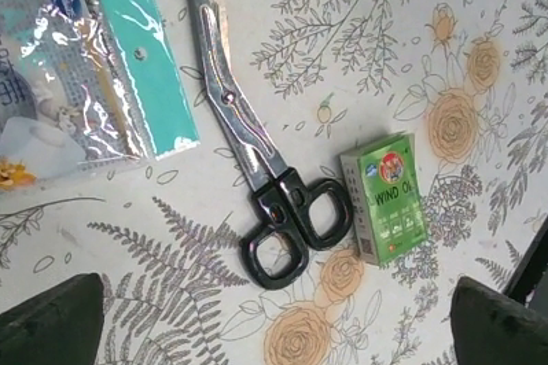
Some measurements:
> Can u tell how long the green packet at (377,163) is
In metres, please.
It measures roughly 0.059 meters.
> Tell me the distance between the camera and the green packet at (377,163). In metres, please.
0.284 meters or so.
